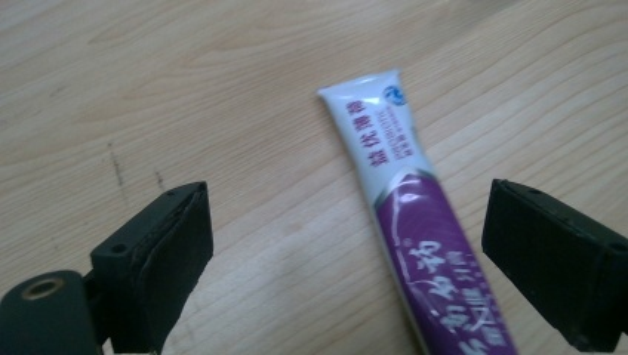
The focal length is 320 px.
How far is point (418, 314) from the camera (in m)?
0.130
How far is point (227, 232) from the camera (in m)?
0.165
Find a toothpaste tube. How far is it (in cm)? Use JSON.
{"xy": [458, 324], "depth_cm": 12.4}
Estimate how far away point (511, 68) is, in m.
0.178
